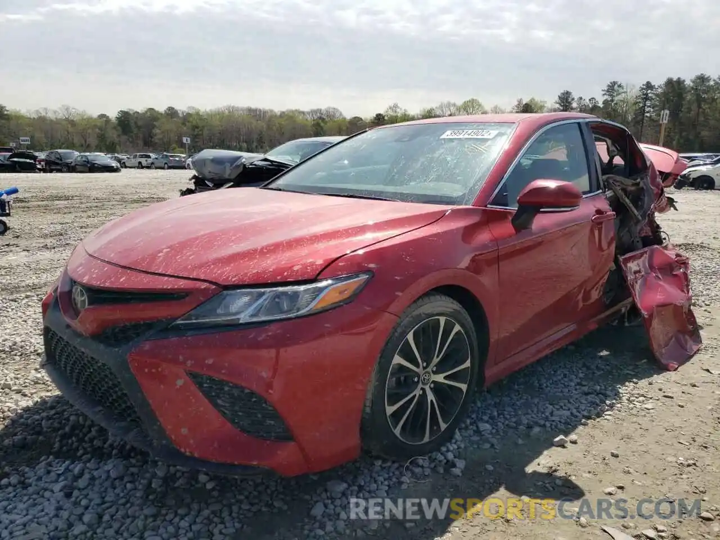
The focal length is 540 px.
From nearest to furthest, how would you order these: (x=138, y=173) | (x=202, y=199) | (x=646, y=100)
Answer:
(x=202, y=199) < (x=138, y=173) < (x=646, y=100)

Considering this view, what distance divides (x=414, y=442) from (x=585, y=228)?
1.76 metres

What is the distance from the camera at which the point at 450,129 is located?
3.33m

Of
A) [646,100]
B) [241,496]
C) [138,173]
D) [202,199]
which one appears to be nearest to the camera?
[241,496]

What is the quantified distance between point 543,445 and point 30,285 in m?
4.96

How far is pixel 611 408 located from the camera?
10.1 feet

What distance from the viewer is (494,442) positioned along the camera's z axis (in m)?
2.69

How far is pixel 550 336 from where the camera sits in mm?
3188

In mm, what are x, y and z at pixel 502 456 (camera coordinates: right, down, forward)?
(677, 885, 2580)

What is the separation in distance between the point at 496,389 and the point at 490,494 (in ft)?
3.36

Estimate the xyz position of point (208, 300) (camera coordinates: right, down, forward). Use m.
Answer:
(-0.54, 0.11, 1.94)

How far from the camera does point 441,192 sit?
110 inches

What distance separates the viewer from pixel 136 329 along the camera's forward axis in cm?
200

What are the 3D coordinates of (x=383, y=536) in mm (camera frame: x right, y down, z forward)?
(88, 999, 2039)

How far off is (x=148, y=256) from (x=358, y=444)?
3.72ft

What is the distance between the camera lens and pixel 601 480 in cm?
240

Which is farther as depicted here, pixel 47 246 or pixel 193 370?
pixel 47 246

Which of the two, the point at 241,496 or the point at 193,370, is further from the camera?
the point at 241,496

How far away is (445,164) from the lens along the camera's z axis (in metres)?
3.01

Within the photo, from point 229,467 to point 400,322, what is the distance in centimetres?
84

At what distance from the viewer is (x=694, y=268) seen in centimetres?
639

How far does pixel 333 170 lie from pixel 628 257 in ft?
6.96

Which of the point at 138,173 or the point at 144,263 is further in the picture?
the point at 138,173
